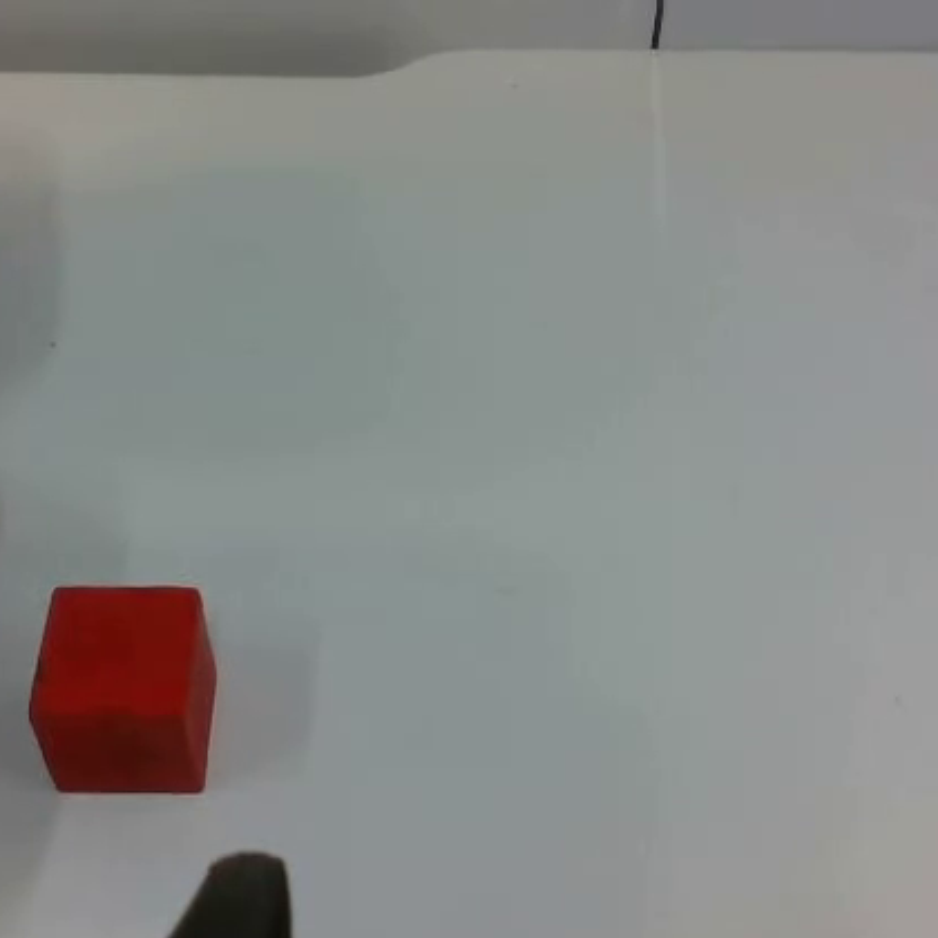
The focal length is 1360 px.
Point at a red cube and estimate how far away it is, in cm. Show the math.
Position in the image: (123, 686)
Opposite edges: (123, 588), (123, 791)
Size in the image = 791 − 588 = 203 px
True size ≈ 6.6 cm
Depth = focal length × true size / size in the image = 1360 × 6.6 / 203 = 44.2 cm
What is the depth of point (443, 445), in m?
0.54
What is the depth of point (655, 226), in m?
0.62
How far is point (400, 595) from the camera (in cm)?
49.5
